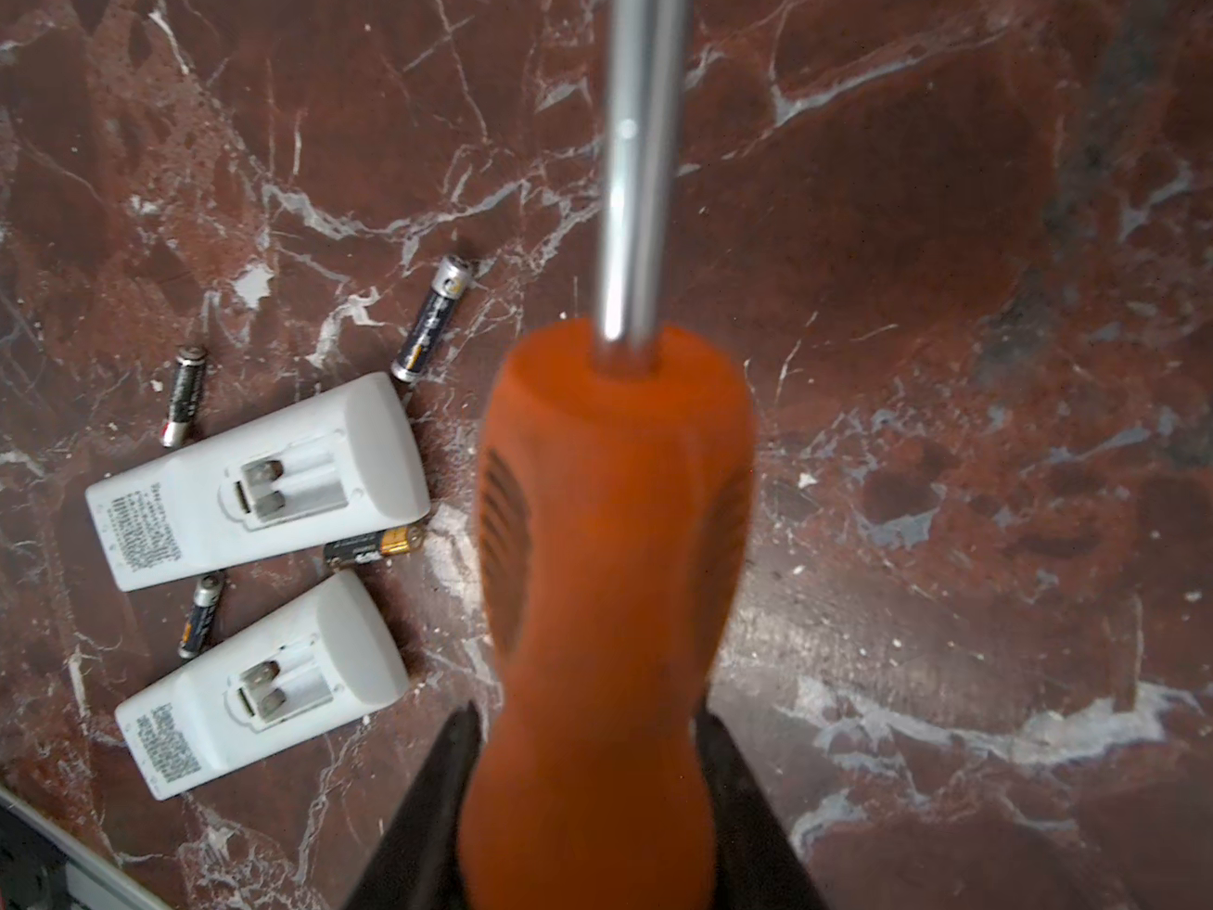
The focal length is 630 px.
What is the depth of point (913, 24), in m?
0.143
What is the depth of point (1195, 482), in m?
0.137
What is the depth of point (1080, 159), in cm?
13.5
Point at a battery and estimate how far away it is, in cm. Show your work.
Pixel: (452, 278)
Edge pixels: (401, 380), (462, 259)
Size in the image = √((462 - 401)² + (380 - 259)²) = 136 px
Real size ≈ 4.4 cm
Distance = focal length × real size / size in the image = 630 × 4.4 / 136 = 20.4 cm
